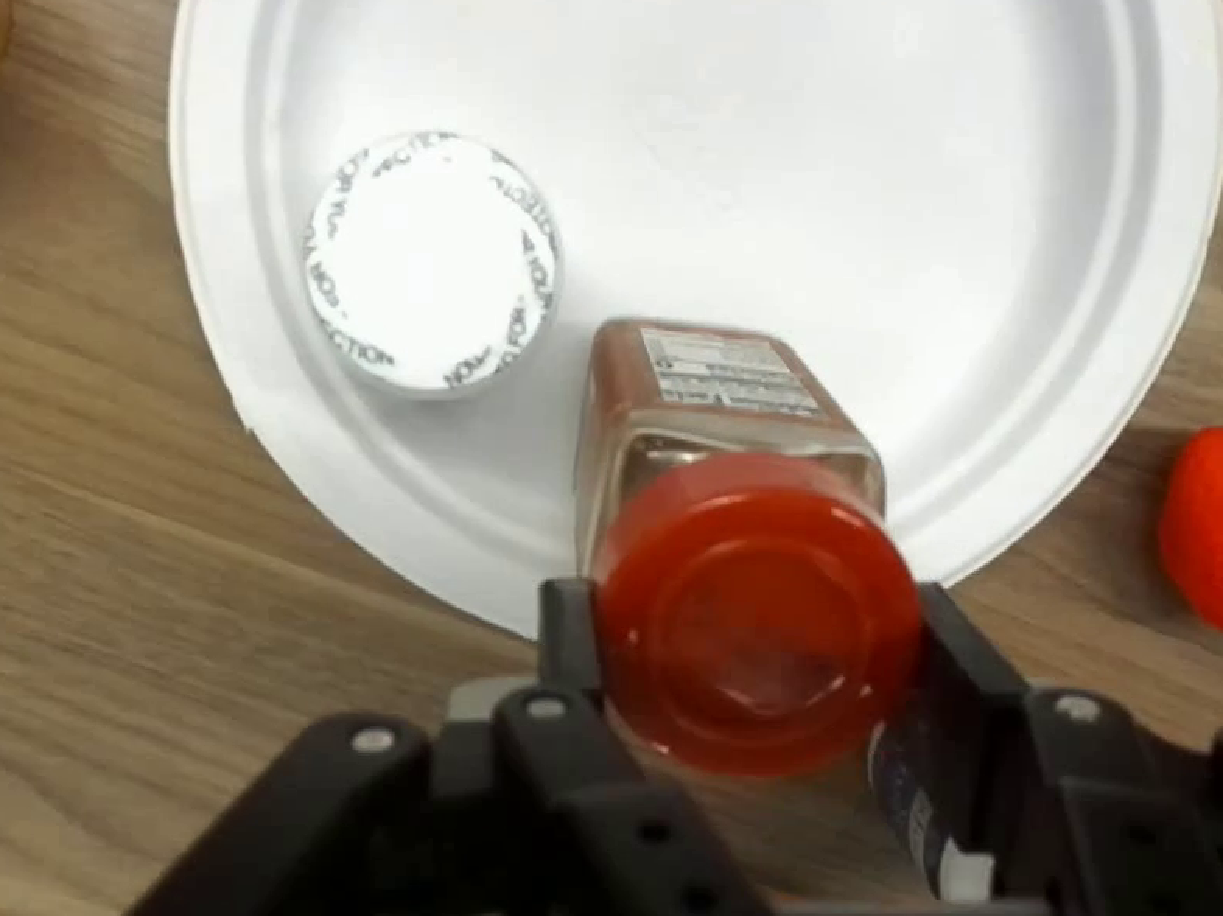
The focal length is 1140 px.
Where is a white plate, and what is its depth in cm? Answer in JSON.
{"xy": [861, 134], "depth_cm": 25.3}
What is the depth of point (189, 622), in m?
0.279
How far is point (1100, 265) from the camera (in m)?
0.247
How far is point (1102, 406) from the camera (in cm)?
24.8
